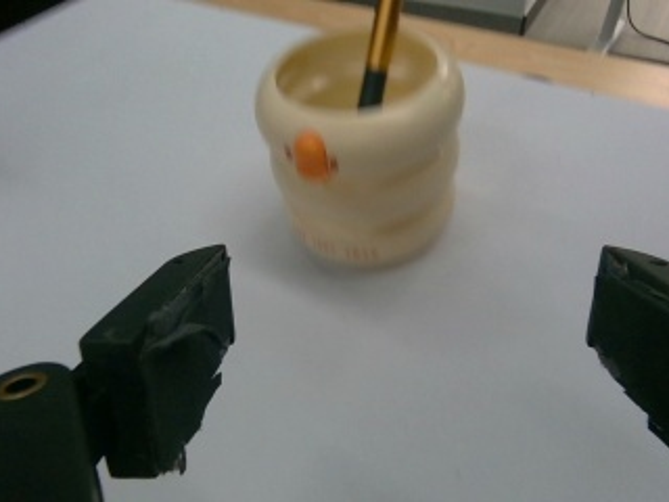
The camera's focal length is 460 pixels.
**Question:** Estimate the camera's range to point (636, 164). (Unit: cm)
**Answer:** 28.5 centimetres

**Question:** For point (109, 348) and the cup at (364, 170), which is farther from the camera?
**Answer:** the cup at (364, 170)

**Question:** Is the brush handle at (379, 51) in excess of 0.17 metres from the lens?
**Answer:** yes

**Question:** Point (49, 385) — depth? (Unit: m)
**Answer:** 0.065 metres

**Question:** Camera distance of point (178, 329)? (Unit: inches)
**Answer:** 3.0 inches

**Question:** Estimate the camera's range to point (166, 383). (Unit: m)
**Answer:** 0.071 metres

